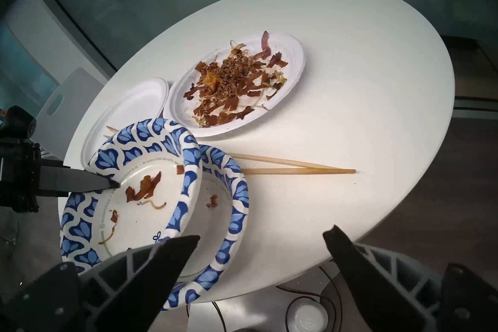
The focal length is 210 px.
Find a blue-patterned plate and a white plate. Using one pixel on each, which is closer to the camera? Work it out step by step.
Blue-patterned plate: at (220, 225), depth ≈ 23.4 cm
White plate: at (143, 101), depth ≈ 43.6 cm
Depths: 23.4 < 43.6
Closer to the camera: blue-patterned plate
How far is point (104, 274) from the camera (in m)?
0.066
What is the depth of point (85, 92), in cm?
89.8
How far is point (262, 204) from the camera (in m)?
0.230
